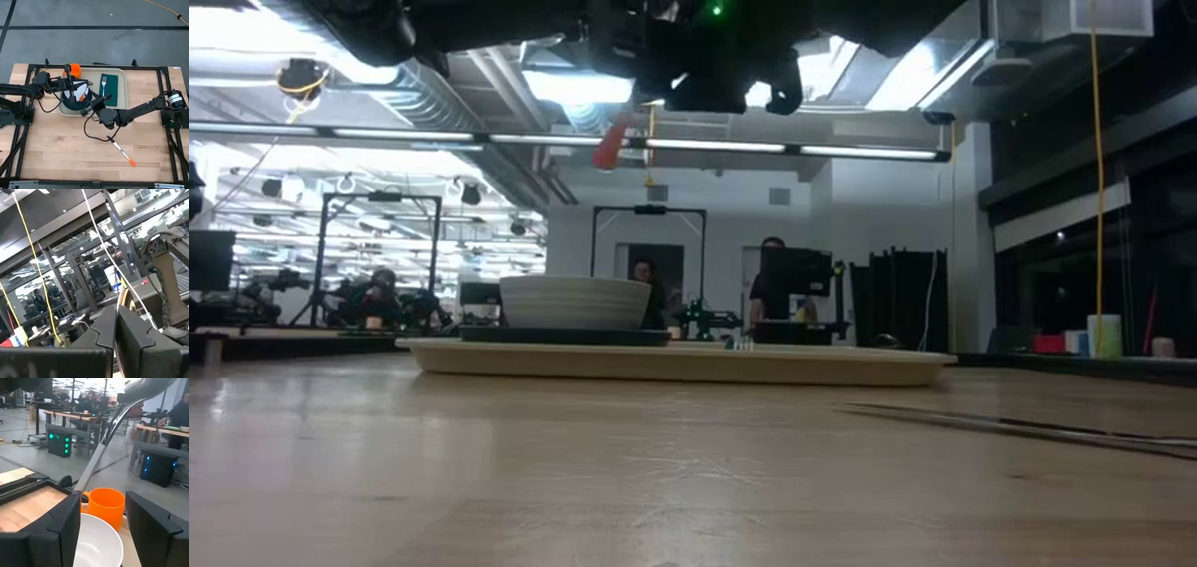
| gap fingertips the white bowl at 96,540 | 0.227 meters |
